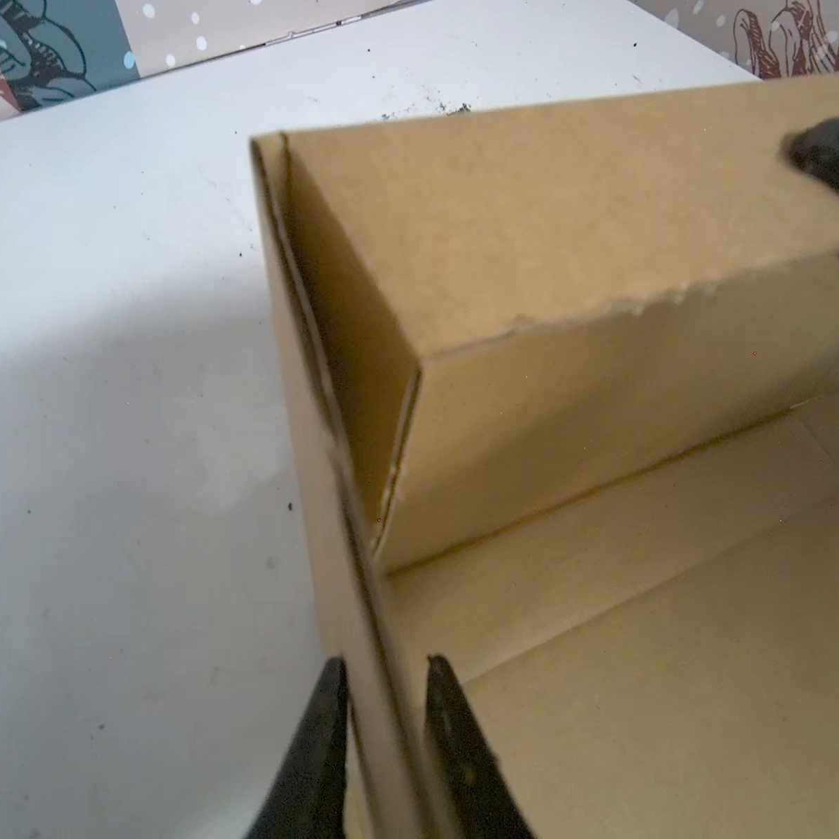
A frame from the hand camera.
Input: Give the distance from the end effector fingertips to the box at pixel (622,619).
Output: 0.150 metres.
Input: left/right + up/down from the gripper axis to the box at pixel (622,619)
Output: 0.103 metres right and 0.076 metres down.
